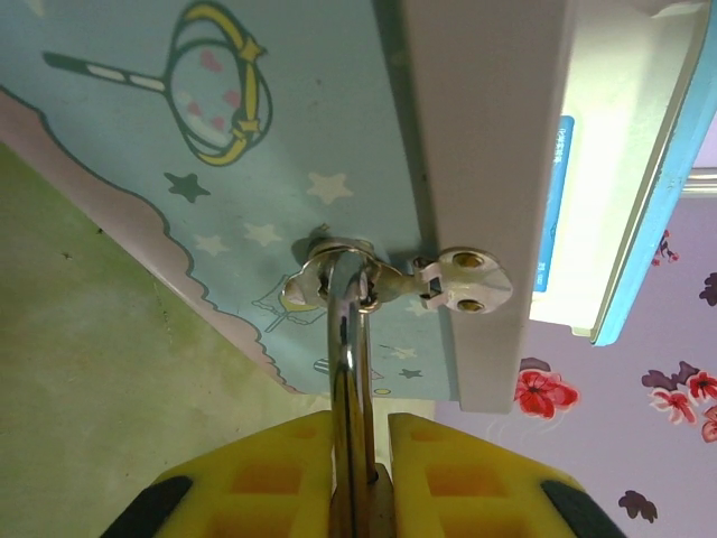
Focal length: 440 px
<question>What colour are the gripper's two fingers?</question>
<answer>The gripper's fingers are yellow.</answer>
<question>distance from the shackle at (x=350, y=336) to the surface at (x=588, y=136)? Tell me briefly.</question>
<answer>Around 262 mm, point to point.</answer>
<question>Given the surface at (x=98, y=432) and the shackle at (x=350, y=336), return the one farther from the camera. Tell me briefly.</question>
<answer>I'd go with the surface at (x=98, y=432).</answer>
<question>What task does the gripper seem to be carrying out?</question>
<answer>Handling a padlock on a hasp</answer>
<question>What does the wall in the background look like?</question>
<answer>The wall is pale purple with a pattern of red flowers and dark leaves.</answer>
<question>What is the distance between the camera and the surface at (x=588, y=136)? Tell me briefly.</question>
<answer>270 mm.</answer>
